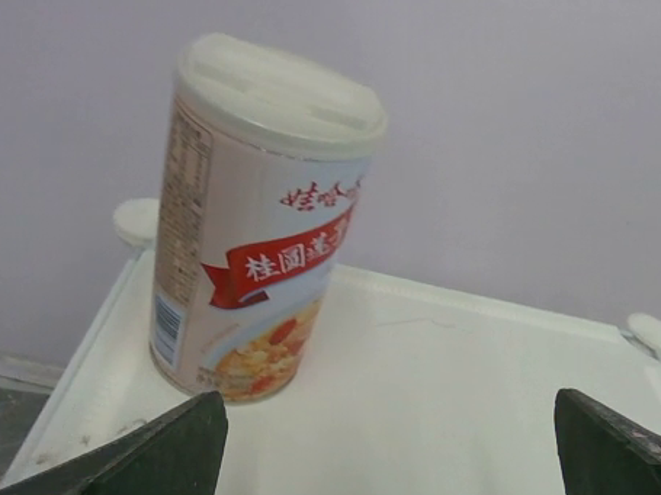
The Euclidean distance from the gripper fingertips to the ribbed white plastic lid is 3.8 inches.
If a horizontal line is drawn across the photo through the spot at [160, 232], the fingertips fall below it.
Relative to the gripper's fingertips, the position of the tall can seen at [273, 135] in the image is higher.
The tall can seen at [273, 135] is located 3.2 inches from the end effector's fingertips.
